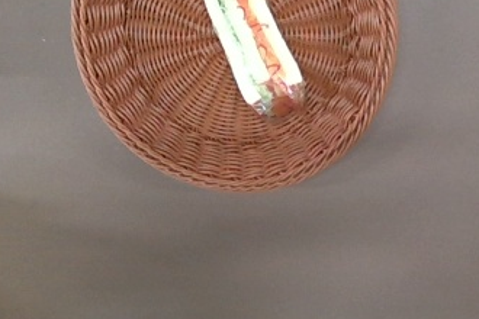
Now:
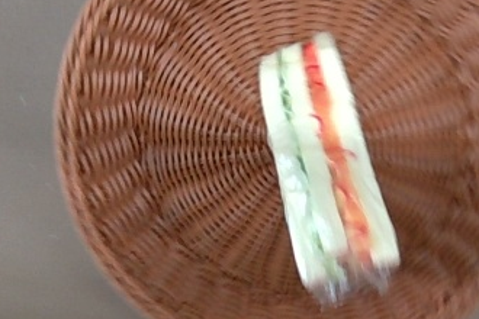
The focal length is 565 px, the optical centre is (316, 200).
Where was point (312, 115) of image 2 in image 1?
[238, 6]
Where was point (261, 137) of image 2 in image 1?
[212, 34]
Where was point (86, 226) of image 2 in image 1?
[107, 113]
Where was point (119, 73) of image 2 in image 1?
[109, 6]
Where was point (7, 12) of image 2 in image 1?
out of view
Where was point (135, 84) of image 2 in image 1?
[120, 13]
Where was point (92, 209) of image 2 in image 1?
[108, 101]
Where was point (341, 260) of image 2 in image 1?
[268, 87]
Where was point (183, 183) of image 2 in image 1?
[165, 77]
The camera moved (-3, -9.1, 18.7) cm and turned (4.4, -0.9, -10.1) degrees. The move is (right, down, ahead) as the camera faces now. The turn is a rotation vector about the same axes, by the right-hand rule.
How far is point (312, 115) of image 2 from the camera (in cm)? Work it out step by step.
Match in image 1: (238, 6)
Lens distortion: small
Corrected for the turn = (238, 6) rotated by (-4.4, 0.9, 10.1) degrees = (279, 44)
Parallax in y = 44 - 115 = -71 px
Pixels from centre = 44 - 200 = -156 px
Depth = (focal length * move down - pixels from centre * move ahead) / parallax = (565 * (-9.1) - (-156) * 18.7) / (-71) = (-5141.5 - (-2917.2)) / (-71) = -2224.3 / (-71) = 31.3 cm
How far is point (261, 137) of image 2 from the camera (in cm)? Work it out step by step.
Match in image 1: (212, 34)
Lens distortion: small
Corrected for the turn = (212, 34) rotated by (-4.4, 0.9, 10.1) degrees = (249, 66)
Parallax in y = 66 - 137 = -71 px
Pixels from centre = 66 - 200 = -134 px
Depth = (focal length * move down - pixels from centre * move ahead) / parallax = (565 * (-9.1) - (-134) * 18.7) / (-71) = (-5141.5 - (-2505.8)) / (-71) = -2635.7 / (-71) = 37.1 cm
